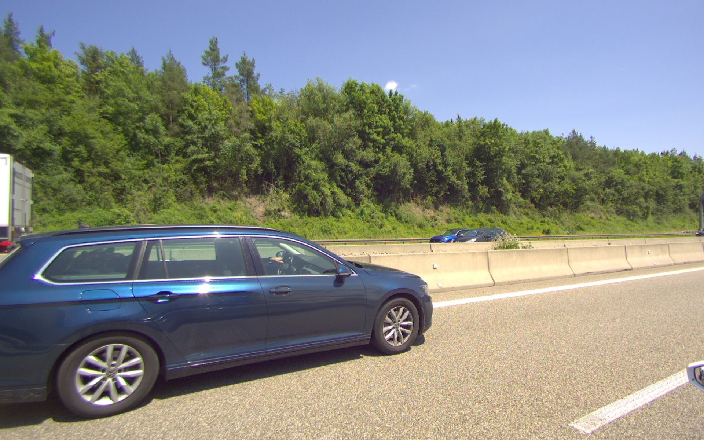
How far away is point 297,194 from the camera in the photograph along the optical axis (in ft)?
121

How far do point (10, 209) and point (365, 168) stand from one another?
33.6 metres

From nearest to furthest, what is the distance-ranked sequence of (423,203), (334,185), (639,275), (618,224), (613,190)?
1. (639,275)
2. (334,185)
3. (423,203)
4. (618,224)
5. (613,190)

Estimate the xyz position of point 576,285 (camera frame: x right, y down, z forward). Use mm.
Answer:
(5353, 1450, 8703)

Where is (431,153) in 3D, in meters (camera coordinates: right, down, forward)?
(10.55, -9.14, 49.65)

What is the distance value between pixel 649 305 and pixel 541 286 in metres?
2.12

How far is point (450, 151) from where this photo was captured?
160 ft

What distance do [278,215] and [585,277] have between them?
1105 inches

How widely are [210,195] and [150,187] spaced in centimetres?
496

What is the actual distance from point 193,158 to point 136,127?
4862 millimetres

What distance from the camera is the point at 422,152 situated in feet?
145

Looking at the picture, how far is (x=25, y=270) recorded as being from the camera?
286cm

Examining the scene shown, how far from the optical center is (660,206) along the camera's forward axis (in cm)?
7500

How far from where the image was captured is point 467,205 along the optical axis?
5145 centimetres

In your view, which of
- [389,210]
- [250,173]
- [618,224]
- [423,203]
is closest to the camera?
[250,173]

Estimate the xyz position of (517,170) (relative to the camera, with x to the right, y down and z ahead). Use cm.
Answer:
(2629, -805, 5830)

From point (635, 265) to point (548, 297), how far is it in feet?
26.1

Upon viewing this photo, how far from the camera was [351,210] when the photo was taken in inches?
1555

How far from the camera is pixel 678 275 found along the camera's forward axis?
10.5 m

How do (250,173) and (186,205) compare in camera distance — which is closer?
(186,205)

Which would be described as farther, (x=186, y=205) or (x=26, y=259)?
(x=186, y=205)

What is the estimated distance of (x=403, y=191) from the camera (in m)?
46.2
